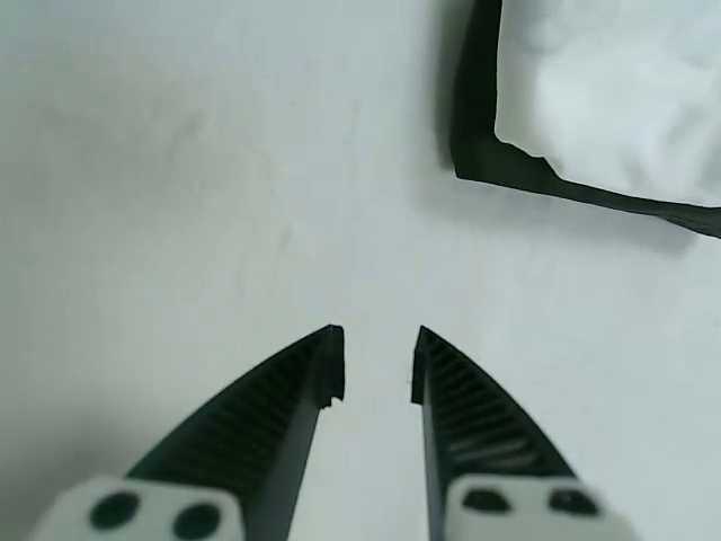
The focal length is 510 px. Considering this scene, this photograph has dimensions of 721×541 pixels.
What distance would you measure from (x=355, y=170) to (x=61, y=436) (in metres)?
0.202

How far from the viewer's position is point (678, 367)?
0.952 ft

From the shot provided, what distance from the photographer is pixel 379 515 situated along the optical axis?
271 millimetres

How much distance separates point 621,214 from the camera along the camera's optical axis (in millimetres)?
289

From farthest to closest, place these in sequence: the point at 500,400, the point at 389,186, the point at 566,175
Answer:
the point at 389,186 → the point at 566,175 → the point at 500,400

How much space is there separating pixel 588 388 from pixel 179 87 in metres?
0.274

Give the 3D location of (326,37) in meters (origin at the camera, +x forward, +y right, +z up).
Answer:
(0.274, -0.024, 0.125)

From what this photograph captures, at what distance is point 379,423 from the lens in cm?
27.2

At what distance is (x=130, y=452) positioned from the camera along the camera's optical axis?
0.259 metres

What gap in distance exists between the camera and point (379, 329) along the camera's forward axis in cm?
27.3

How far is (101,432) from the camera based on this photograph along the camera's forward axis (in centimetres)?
25.7

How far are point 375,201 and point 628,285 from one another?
151 mm

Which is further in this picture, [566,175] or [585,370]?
[585,370]

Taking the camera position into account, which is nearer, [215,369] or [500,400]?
[500,400]

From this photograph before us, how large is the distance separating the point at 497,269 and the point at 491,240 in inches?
0.65

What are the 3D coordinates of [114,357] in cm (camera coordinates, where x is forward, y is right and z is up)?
(25.9, -13.0, -4.4)

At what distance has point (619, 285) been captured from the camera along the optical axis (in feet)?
0.944

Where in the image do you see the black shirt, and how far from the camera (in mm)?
(530, 174), 251 mm
